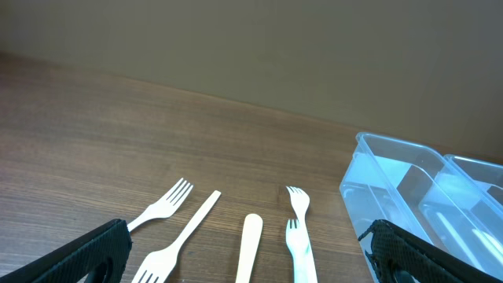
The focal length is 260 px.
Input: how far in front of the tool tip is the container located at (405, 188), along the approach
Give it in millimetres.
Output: Looks like 269 mm.
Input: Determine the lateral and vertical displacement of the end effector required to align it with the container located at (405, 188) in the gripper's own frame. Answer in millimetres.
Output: Move 252 mm right and 178 mm down.
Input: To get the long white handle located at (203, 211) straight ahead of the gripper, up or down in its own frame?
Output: The gripper should go down.
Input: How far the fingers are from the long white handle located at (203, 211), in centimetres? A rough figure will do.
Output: 23 cm in a straight line.
